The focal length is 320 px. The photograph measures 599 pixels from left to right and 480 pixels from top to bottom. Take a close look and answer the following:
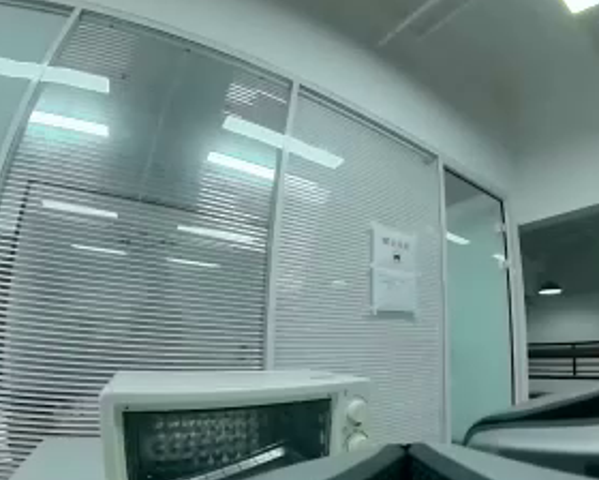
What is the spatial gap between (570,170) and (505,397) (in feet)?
6.218

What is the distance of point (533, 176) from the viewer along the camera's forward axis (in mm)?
2249

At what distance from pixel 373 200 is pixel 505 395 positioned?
5.639ft

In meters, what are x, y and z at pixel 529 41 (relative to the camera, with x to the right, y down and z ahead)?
(1.756, -1.734, 2.027)

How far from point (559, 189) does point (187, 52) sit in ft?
8.767

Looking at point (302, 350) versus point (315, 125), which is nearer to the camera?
point (302, 350)

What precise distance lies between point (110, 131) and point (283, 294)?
0.949 m

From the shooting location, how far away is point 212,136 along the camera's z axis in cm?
142.5

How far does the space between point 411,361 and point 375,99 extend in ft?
5.232

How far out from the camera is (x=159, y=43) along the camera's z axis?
1414mm

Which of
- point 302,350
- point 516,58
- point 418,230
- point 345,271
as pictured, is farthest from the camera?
point 516,58

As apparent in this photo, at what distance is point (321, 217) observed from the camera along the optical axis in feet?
5.072

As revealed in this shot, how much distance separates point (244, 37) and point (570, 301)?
3.919 metres

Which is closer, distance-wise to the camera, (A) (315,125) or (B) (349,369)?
(B) (349,369)

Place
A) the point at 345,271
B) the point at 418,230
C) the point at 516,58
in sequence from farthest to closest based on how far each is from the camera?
the point at 516,58 > the point at 418,230 > the point at 345,271

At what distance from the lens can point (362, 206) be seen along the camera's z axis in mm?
1674

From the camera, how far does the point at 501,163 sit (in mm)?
2488

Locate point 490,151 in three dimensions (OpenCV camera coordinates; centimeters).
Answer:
(162.1, -83.3, 245.3)

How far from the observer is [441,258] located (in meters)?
1.837

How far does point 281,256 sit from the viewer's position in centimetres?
140.6

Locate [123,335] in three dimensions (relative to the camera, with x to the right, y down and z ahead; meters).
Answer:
(-0.621, 0.308, 1.077)

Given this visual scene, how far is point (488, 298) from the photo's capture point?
1997mm
